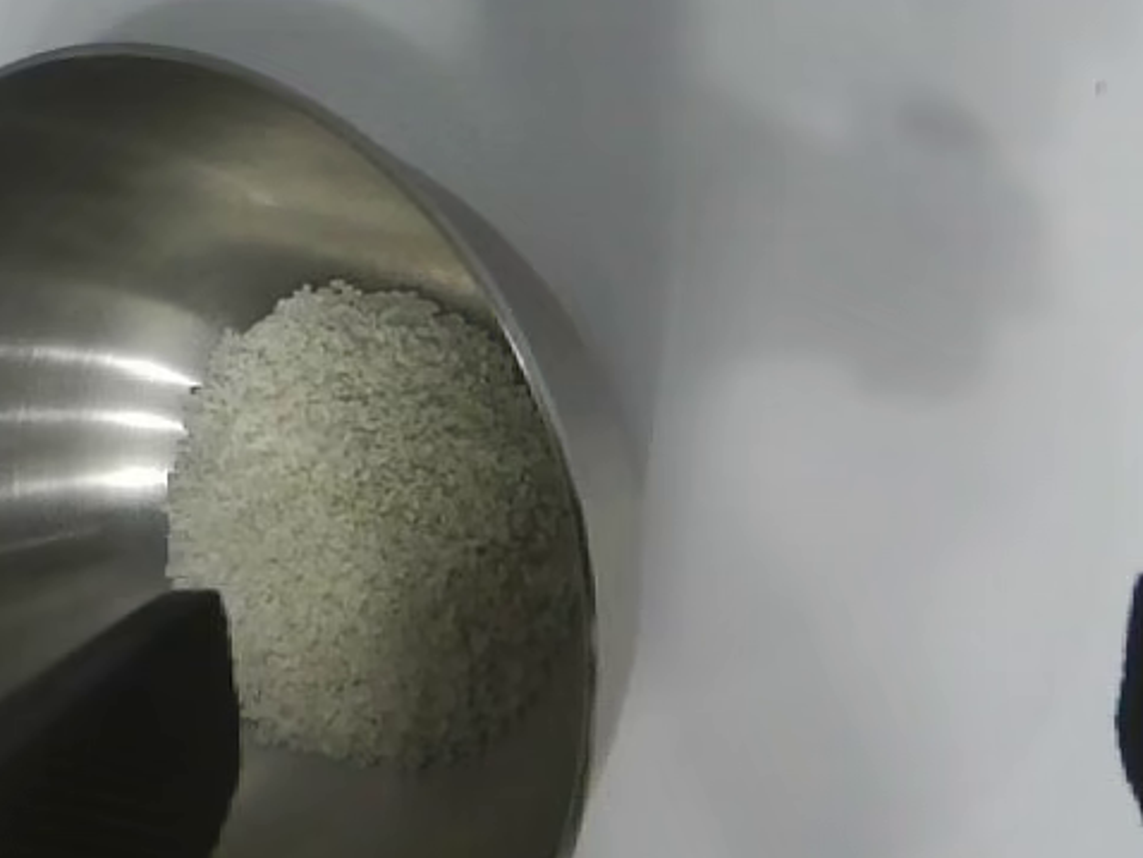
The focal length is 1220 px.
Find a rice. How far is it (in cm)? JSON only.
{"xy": [369, 491], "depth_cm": 32.1}
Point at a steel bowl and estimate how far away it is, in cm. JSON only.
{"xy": [108, 206], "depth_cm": 28.6}
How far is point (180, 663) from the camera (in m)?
0.109
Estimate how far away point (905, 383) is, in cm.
28.2
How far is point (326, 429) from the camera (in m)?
0.325
